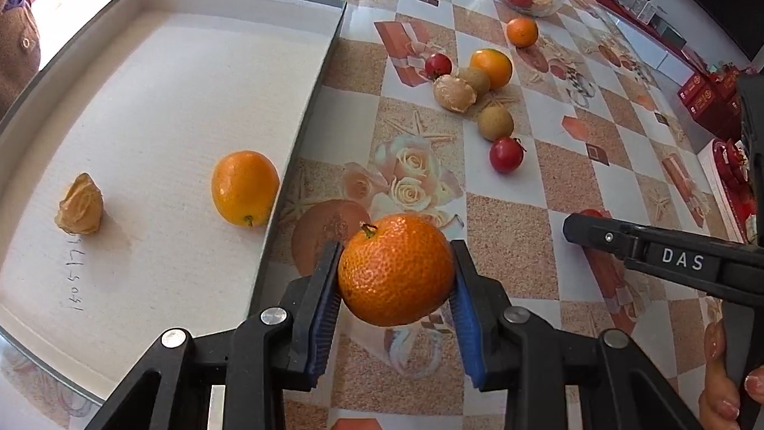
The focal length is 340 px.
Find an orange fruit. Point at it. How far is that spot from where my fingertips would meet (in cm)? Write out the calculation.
Where the fingertips would meet: pixel (393, 254), depth ≈ 13.1 cm
Orange fruit: pixel (397, 268), depth ≈ 9.2 cm
Ahead = object depth - fingertip depth = 9.2 - 13.1 = -3.9 cm
Right of the fingertips ≈ 0.1 cm
Down from the fingertips ≈ -0.6 cm
Total distance = √(ahead² + right² + down²) = √((-3.9)² + 0.1² + (-0.6)²) = 3.9 cm
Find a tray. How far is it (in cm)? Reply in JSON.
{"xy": [184, 72], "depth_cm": 20.7}
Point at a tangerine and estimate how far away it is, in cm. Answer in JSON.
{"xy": [492, 62], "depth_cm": 25.9}
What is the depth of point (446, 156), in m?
0.224
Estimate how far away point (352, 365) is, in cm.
13.5
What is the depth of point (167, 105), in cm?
18.7
